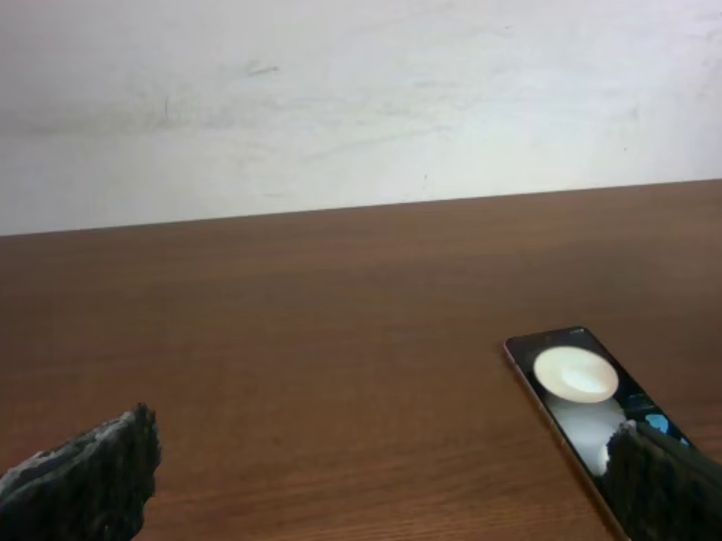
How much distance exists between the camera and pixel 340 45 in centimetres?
53.8

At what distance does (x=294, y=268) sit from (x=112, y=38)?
308mm

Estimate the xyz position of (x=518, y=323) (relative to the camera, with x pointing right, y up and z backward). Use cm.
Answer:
(13.0, -4.4, -39.4)

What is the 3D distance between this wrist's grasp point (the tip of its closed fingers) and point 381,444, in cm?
21.8

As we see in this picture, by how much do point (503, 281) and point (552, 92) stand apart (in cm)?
27.4

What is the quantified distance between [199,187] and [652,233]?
528 millimetres

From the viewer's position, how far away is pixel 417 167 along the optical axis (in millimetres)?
612

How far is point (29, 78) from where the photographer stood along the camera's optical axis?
53.9 centimetres

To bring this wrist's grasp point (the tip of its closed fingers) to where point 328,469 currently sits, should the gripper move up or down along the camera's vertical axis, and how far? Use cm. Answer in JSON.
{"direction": "down", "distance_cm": 8.3}

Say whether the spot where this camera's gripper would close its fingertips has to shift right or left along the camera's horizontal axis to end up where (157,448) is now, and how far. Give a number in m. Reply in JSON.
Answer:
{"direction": "left", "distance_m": 0.046}

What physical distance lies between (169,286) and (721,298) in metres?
0.510

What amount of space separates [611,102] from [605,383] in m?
0.414

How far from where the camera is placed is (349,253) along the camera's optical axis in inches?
20.66

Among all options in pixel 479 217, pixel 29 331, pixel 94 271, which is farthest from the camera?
pixel 479 217

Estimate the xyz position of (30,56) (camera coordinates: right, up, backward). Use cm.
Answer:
(-34.3, 22.4, -52.9)

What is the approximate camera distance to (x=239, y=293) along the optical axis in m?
0.470

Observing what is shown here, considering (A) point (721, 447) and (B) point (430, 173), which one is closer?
(A) point (721, 447)

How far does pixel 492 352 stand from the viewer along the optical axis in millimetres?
366

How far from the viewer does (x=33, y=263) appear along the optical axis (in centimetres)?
55.3

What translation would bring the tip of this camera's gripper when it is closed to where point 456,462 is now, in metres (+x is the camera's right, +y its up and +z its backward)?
(0.051, -0.079, -0.190)

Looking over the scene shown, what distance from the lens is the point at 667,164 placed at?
63.1 cm

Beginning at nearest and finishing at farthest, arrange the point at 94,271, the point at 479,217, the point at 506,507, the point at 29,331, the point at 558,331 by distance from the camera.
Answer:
the point at 506,507
the point at 558,331
the point at 29,331
the point at 94,271
the point at 479,217

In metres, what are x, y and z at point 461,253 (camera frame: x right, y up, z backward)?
(0.106, 0.018, -0.508)

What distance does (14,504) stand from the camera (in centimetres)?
6.4

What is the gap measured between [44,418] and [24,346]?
0.104m

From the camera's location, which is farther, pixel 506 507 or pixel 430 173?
pixel 430 173

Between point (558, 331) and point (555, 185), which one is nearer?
point (558, 331)
